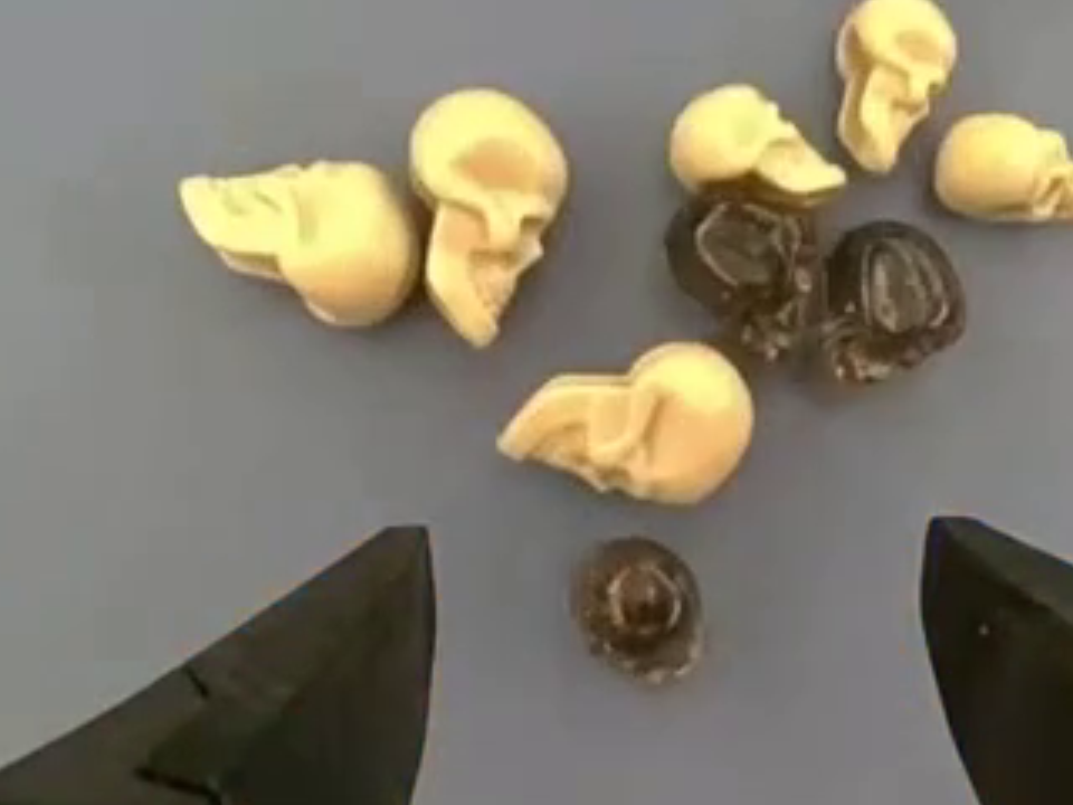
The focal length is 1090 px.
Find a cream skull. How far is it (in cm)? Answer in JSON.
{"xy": [491, 169], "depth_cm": 14.6}
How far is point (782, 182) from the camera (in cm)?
15.2
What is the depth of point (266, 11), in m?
0.164
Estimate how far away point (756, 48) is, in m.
0.163
